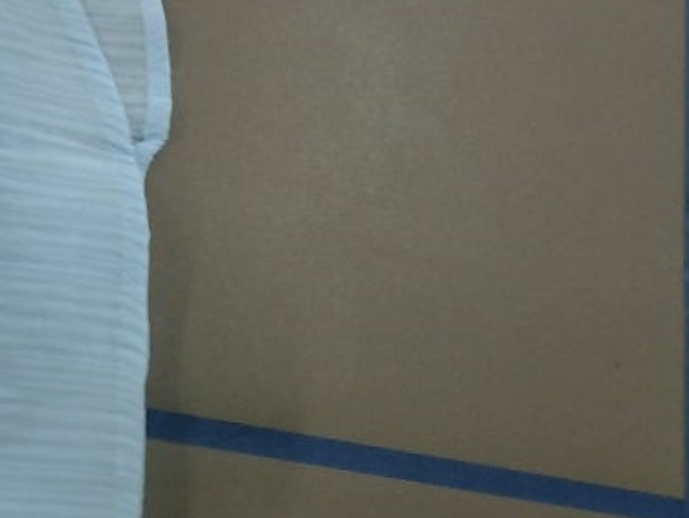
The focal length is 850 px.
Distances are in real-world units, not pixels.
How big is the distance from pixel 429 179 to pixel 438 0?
0.082 meters

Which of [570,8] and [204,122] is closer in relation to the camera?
[204,122]

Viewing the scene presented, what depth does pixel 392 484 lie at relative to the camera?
0.289m

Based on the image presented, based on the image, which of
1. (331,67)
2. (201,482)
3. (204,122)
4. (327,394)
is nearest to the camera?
(201,482)

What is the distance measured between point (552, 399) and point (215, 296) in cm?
13.0

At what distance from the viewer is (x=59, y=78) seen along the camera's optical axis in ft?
0.977

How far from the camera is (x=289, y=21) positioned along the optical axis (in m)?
0.340

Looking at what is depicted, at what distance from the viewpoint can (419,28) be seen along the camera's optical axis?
357mm

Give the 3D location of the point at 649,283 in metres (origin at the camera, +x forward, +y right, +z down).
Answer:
(0.346, 0.121, 0.010)

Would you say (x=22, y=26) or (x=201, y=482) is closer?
(x=201, y=482)

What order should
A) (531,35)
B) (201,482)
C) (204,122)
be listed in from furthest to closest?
(531,35), (204,122), (201,482)

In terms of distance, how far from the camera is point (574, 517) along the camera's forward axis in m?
0.303

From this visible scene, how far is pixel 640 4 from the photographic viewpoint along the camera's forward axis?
0.393 metres

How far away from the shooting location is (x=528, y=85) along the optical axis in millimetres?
362

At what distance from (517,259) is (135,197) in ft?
0.480

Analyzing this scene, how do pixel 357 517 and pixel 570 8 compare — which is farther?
pixel 570 8

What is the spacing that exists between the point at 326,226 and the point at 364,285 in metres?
0.026

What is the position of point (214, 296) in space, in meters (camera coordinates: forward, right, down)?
(0.293, -0.045, 0.013)

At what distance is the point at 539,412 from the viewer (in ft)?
1.028

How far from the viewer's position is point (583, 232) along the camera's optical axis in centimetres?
34.5

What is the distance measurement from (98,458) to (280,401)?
2.53 inches

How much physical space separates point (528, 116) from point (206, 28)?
5.26 inches

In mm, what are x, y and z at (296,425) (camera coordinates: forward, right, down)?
(286, -16, 57)
